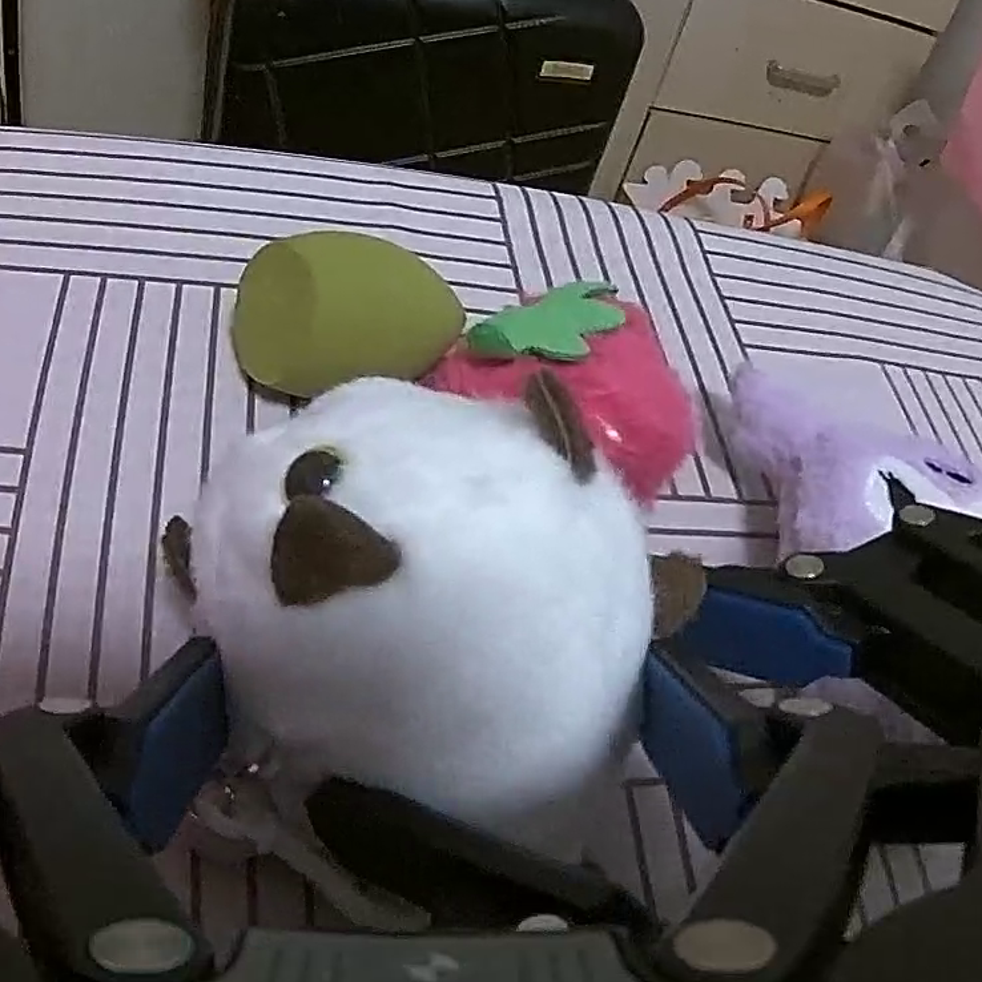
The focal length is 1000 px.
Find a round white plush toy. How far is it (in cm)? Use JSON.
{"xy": [418, 582], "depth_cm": 12.5}
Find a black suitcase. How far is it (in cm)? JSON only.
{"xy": [433, 59], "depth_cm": 73.0}
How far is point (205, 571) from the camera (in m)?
0.140
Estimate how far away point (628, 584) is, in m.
0.135
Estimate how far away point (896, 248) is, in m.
1.034
